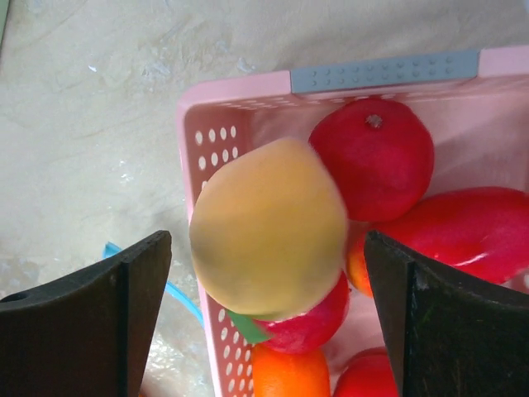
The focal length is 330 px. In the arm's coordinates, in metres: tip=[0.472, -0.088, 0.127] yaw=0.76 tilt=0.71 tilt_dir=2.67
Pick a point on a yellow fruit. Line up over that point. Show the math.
Yellow fruit: pixel (268, 227)
Going straight down, the gripper lands at: (267, 237)
Error right in the picture: about 0.001 m
Error up in the picture: about 0.004 m
Picture right, in the arm's axes = (cos(yaw), sin(yaw)) = (cos(0.76), sin(0.76)) = (0.725, 0.689)
Picture up, in the arm's axes = (-sin(yaw), cos(yaw)) = (-0.689, 0.725)
Move = error right * picture right + error up * picture up = 0.001 * (0.725, 0.689) + 0.004 * (-0.689, 0.725) = (-0.002, 0.004) m
Goal = tip + move = (0.472, -0.088) + (-0.002, 0.004) = (0.470, -0.084) m
Distance to move = sqrt((-0.002)^2 + 0.004^2) = 0.004 m
Lined up to begin with (within 0.02 m)? 0.004 < 0.02, so yes
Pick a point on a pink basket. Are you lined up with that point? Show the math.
Pink basket: pixel (198, 108)
Going straight down, the gripper lands at: (267, 237)
Error right in the picture: about -0.047 m
Error up in the picture: about 0.059 m
Picture right, in the arm's axes = (cos(yaw), sin(yaw)) = (cos(0.76), sin(0.76)) = (0.725, 0.689)
Picture up, in the arm's axes = (-sin(yaw), cos(yaw)) = (-0.689, 0.725)
Move = error right * picture right + error up * picture up = -0.047 * (0.725, 0.689) + 0.059 * (-0.689, 0.725) = (-0.075, 0.010) m
Goal = tip + move = (0.472, -0.088) + (-0.075, 0.010) = (0.397, -0.078) m
Distance to move = sqrt((-0.075)^2 + 0.010^2) = 0.076 m
Lined up (within 0.02 m)? 0.076 >= 0.02, so no
